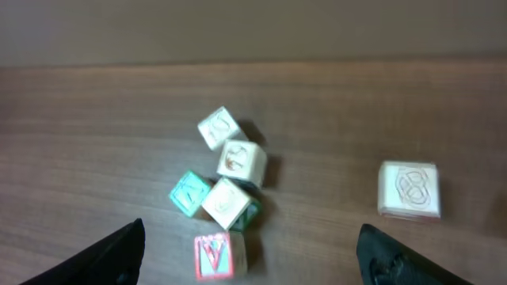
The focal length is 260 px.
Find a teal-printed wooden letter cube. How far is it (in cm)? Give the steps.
Position in the image: (188, 193)
Edges: (182, 211), (205, 181)
Size in the image = √((205 - 182)² + (211 - 181)²) = 38 px
True size ≈ 3.0 cm
Distance from the camera = focal length · true size / size in the image = 260 · 3.0 / 38 = 20.5 cm
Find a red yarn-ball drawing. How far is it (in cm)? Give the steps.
Position in the image: (413, 180)
Edges: (413, 168), (413, 207)
Size in the image = 207 - 168 = 39 px
True size ≈ 2.5 cm
Distance from the camera = focal length · true size / size in the image = 260 · 2.5 / 39 = 16.7 cm
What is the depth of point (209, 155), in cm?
25.1
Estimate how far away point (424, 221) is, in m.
0.18
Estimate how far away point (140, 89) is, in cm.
31.9
